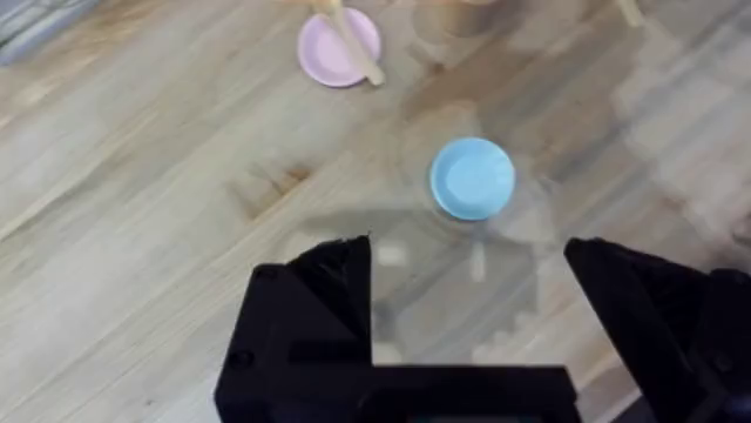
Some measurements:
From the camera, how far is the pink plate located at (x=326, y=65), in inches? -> 16.6 in.
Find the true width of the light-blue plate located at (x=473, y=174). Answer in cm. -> 8.0 cm.
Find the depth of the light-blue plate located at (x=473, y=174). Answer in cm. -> 41.1 cm.
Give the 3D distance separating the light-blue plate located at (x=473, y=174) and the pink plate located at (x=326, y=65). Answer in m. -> 0.179 m.
